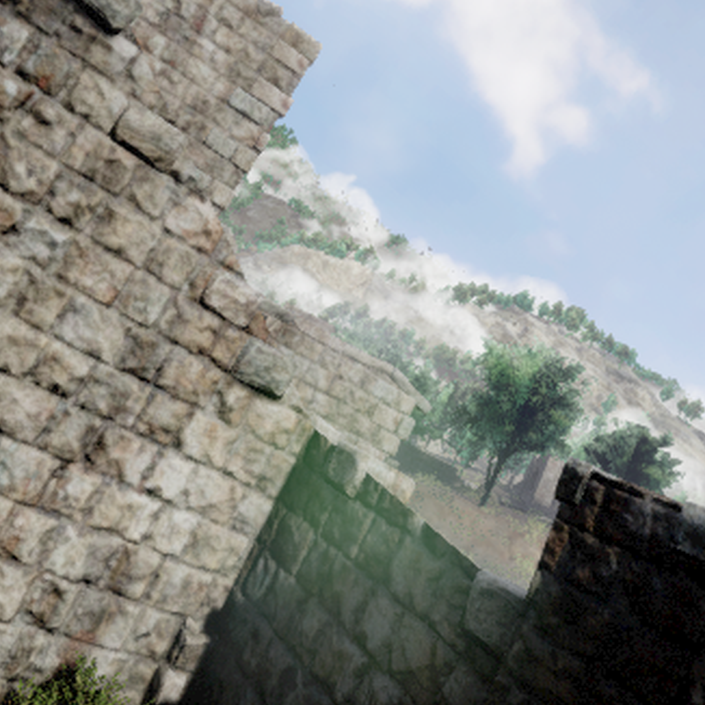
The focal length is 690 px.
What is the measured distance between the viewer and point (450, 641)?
570 cm

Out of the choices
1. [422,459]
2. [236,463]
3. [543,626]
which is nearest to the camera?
[543,626]

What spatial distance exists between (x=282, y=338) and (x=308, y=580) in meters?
7.11

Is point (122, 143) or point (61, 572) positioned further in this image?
point (61, 572)

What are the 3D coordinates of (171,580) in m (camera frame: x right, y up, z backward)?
(-1.87, -2.27, -7.85)

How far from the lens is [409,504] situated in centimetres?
4740

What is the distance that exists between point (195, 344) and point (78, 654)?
122 inches

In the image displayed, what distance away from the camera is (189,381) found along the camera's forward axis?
24.8ft

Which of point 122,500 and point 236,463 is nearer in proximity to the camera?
point 122,500

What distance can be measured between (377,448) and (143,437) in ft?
26.4

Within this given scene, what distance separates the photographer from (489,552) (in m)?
46.7

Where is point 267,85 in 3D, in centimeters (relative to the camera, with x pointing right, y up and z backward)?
(-156, 492, -1203)

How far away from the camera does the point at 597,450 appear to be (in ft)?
176

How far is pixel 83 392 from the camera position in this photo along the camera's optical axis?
6984 millimetres

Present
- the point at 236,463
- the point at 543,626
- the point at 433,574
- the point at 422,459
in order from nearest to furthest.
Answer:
1. the point at 543,626
2. the point at 433,574
3. the point at 236,463
4. the point at 422,459

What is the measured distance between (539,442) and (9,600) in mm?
44178

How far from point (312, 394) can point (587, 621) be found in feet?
32.9

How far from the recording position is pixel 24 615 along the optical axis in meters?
7.10

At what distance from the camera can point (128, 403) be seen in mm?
7244

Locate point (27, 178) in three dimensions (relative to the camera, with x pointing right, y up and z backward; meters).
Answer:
(-3.03, 1.65, -6.34)

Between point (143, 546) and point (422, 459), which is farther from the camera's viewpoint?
point (422, 459)

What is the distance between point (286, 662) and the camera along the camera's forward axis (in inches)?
277

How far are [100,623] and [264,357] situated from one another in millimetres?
2992
